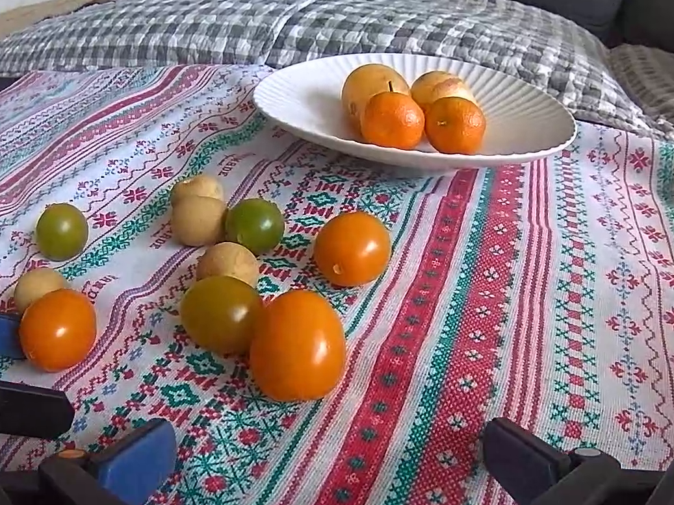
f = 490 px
1. Need depth of the patterned cloth at (552,295) from the camera. (in inches) Answer in a sentence.
The depth is 8.0 in.
2. Need depth of the orange tomato at (299,354) from the camera. (in inches) Answer in a sentence.
The depth is 5.9 in.
3. Need depth of the white ribbed plate at (526,125) from the camera. (in inches) Answer in a sentence.
The depth is 11.3 in.
4. Need depth of the tan round fruit at (223,260) from the camera. (in inches) Answer in a sentence.
The depth is 7.5 in.
5. width of the orange tomato at (299,354)? (in inches) Tell me briefly.
About 1.2 in.
